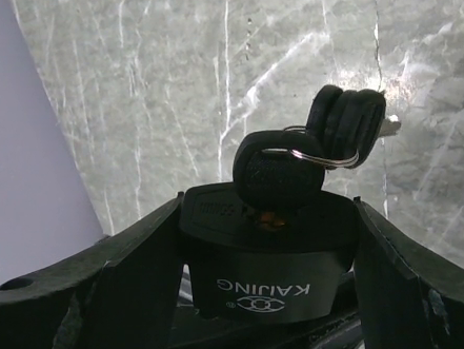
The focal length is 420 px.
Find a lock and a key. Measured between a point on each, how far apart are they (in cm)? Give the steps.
Lock: pixel (263, 267), depth ≈ 12.0 cm
Key: pixel (273, 180), depth ≈ 12.0 cm
Difference in the image plane ≈ 2.5 cm
Depth difference = 12.0 − 12.0 = 0.0 cm
Total distance = √(difference in the image plane² + depth difference²) = √(2.5² + 0.0²) = 2.5 cm
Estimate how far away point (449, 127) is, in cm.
25.0
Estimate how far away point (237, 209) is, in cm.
13.1
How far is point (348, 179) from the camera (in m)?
0.315
